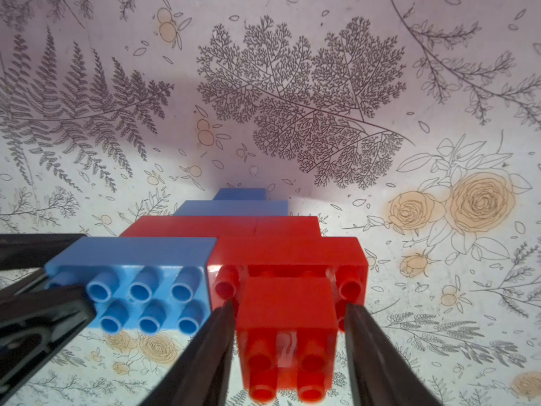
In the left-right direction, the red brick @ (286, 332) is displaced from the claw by 0.5cm left.
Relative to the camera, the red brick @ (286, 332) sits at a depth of 7.8cm.
